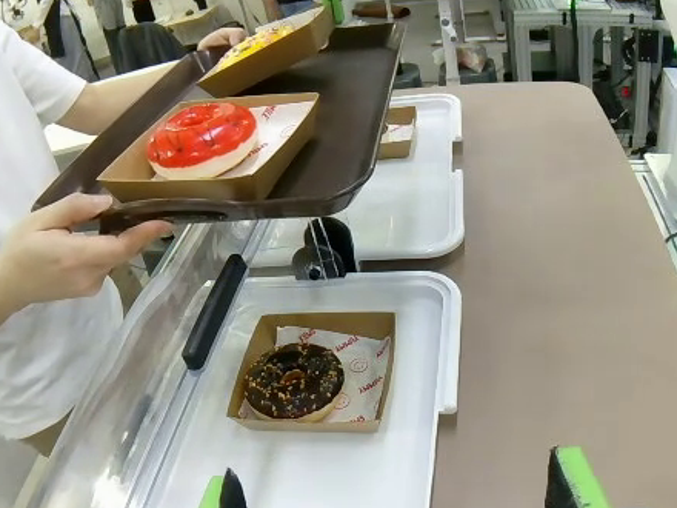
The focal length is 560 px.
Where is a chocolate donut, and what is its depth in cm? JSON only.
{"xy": [294, 384], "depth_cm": 50.6}
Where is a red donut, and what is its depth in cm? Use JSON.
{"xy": [210, 137], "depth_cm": 41.1}
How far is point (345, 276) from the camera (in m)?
0.607
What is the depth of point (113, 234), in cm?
42.9
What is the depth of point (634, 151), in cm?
241.0
